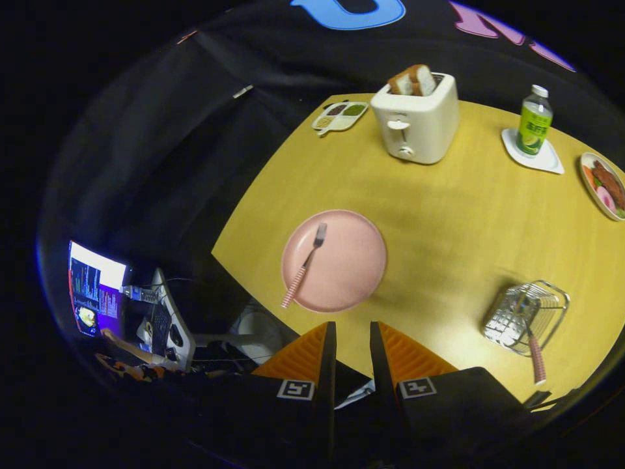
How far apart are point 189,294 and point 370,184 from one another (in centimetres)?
116.4

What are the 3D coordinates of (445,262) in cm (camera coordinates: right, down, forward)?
(20.7, 5.1, 28.6)

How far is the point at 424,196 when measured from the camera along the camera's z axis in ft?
1.14

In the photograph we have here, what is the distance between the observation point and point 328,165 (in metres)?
0.51

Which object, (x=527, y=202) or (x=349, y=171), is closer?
(x=527, y=202)

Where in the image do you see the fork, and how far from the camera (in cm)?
(303, 270), 40.7 cm

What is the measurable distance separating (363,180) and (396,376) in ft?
1.41

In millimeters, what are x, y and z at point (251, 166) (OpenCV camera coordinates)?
(-319, -389, 1002)

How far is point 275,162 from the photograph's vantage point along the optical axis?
63.8cm

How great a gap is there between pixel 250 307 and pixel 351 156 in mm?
1373

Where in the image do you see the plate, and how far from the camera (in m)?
[349,267], 0.372 m

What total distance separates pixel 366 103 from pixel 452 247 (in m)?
0.56

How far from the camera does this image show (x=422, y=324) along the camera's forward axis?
10.62 inches

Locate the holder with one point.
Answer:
(521,316)

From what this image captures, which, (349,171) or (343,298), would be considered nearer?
(343,298)

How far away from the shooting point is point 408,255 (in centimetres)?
32.7

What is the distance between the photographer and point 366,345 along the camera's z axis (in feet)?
1.00

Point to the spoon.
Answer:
(534,348)

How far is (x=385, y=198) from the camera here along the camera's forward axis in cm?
39.2

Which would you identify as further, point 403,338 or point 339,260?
point 339,260

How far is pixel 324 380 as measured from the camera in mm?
71
